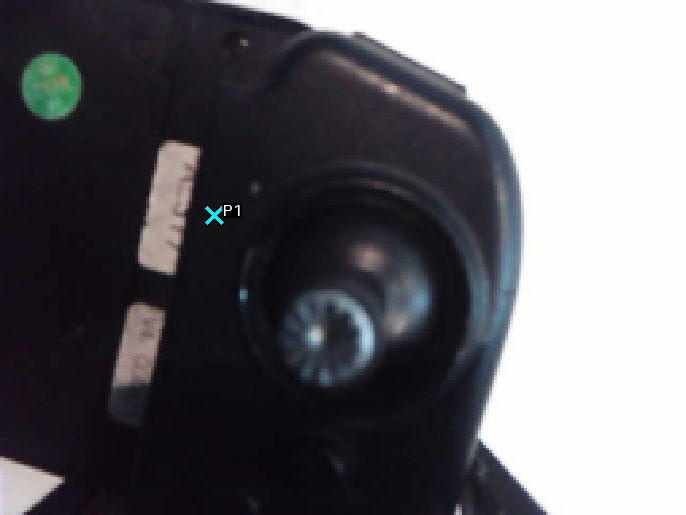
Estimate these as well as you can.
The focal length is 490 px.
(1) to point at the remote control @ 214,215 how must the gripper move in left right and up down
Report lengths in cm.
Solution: 0.9 centimetres left and 5.3 centimetres up
